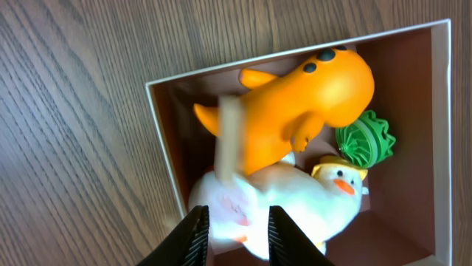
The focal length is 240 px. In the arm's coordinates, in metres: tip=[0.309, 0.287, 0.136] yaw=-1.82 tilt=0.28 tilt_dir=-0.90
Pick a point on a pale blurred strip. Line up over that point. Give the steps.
Pale blurred strip: at (230, 140)
Going straight down, the gripper lands at: (209, 138)
Offset right in the picture ≈ 0.011 m
Offset up in the picture ≈ 0.013 m
Picture right, in the arm's axes = (cos(yaw), sin(yaw)) = (cos(-1.82), sin(-1.82)) = (-0.247, -0.969)
Picture up, in the arm's axes = (-sin(yaw), cos(yaw)) = (0.969, -0.247)
Move = offset right * picture right + offset up * picture up = 0.011 * (-0.247, -0.969) + 0.013 * (0.969, -0.247) = (0.010, -0.014) m
New position = tip + move = (0.309, 0.287) + (0.010, -0.014) = (0.319, 0.273) m
Length of the move = sqrt(0.010^2 + (-0.014)^2) = 0.017 m
Already lined up (within 0.02 m)? 0.017 < 0.02, so yes
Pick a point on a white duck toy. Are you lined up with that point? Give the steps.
White duck toy: at (296, 199)
Going straight down, the gripper lands at: (209, 138)
Offset right in the picture ≈ 0.058 m
Offset up in the picture ≈ -0.031 m
Picture right, in the arm's axes = (cos(yaw), sin(yaw)) = (cos(-1.82), sin(-1.82)) = (-0.247, -0.969)
Picture up, in the arm's axes = (-sin(yaw), cos(yaw)) = (0.969, -0.247)
Move = offset right * picture right + offset up * picture up = 0.058 * (-0.247, -0.969) + (-0.031) * (0.969, -0.247) = (-0.044, -0.049) m
New position = tip + move = (0.309, 0.287) + (-0.044, -0.049) = (0.265, 0.238) m
Length of the move = sqrt((-0.044)^2 + (-0.049)^2) = 0.066 m
Lined up (within 0.02 m)? 0.066 >= 0.02, so no
